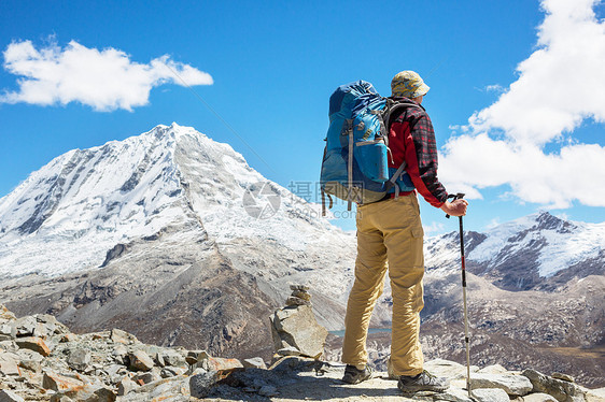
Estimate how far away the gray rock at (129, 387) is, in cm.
507.4
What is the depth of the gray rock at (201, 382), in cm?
375.8
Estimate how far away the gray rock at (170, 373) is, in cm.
679.3
